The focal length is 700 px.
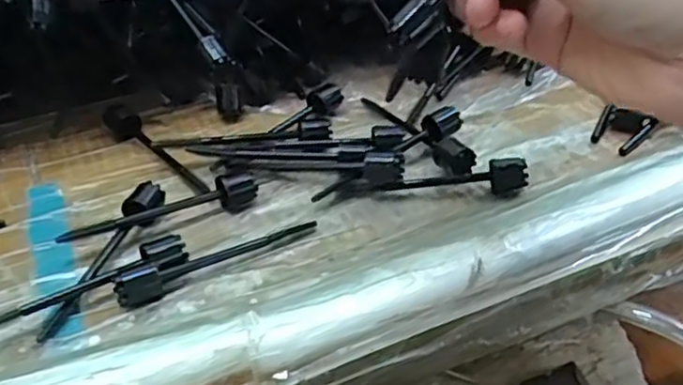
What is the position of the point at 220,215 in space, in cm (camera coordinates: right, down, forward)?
(-5.5, 1.0, 31.9)

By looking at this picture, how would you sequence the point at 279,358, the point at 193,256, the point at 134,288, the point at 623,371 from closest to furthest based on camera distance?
the point at 279,358, the point at 134,288, the point at 193,256, the point at 623,371

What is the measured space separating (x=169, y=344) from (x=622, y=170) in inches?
8.18

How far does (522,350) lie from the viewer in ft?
1.174

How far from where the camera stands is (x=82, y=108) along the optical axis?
379 mm

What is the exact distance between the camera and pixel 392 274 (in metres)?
0.259

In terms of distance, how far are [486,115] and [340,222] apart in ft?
0.374

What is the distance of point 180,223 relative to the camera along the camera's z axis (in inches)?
12.41

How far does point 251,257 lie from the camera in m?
0.294

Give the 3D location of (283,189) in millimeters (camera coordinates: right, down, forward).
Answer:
(-27, -2, 332)

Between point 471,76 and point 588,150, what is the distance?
88 mm

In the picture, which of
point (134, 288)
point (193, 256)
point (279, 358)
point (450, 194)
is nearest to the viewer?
point (279, 358)

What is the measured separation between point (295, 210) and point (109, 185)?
0.304ft

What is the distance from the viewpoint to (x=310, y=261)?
28.9cm

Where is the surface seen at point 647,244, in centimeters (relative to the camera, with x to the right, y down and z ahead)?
(12.6, 2.1, 28.7)

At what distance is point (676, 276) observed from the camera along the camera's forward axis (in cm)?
30.1

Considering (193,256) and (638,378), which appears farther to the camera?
(638,378)

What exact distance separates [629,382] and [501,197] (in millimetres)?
128

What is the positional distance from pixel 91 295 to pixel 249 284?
63 mm

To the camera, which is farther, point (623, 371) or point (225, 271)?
point (623, 371)

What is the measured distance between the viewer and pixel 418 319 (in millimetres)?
252

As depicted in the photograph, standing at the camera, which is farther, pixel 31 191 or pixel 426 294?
pixel 31 191

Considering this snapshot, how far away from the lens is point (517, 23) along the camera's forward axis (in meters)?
0.240
